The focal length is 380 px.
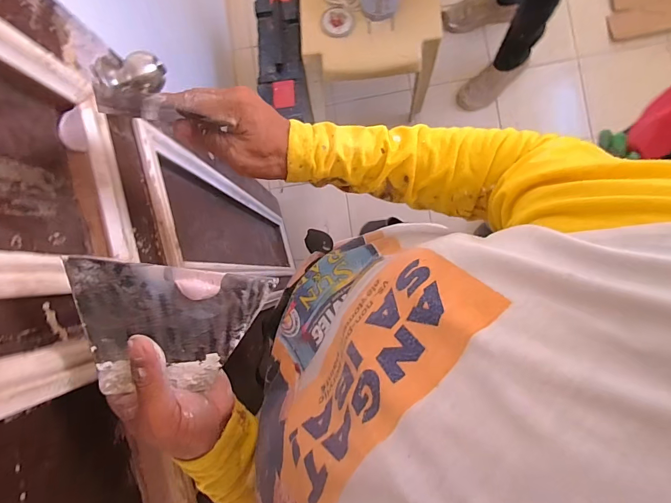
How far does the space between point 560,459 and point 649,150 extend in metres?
0.75

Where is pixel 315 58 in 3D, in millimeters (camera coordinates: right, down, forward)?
(-67, -598, 1160)

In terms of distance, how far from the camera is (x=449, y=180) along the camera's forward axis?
1.162 feet

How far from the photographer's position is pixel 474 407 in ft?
0.59

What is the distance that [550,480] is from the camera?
15.1 centimetres

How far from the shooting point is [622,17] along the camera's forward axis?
1.56 metres

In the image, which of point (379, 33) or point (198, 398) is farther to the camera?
point (379, 33)

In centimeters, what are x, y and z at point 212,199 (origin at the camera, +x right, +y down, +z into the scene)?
(-26.9, -11.3, 78.8)

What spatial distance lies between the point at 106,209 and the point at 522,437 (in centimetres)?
38.4

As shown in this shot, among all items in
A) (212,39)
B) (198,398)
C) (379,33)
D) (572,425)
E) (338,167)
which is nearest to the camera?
(572,425)

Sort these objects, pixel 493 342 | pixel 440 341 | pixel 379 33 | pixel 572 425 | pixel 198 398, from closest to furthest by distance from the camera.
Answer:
1. pixel 572 425
2. pixel 493 342
3. pixel 440 341
4. pixel 198 398
5. pixel 379 33

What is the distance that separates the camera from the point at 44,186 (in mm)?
318

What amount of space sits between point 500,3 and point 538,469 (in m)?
1.68

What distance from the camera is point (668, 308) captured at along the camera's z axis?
153 mm

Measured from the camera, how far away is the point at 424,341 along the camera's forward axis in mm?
225

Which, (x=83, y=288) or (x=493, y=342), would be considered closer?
(x=493, y=342)

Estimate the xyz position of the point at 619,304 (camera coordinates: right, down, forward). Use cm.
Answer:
(11.5, 2.2, 16.5)

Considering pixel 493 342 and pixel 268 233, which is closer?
pixel 493 342

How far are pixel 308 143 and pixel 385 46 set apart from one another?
0.98 metres

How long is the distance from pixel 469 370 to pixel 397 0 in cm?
120.6

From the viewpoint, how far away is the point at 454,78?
1534 millimetres

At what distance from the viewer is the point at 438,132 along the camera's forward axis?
0.36 meters

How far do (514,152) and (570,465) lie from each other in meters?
0.26
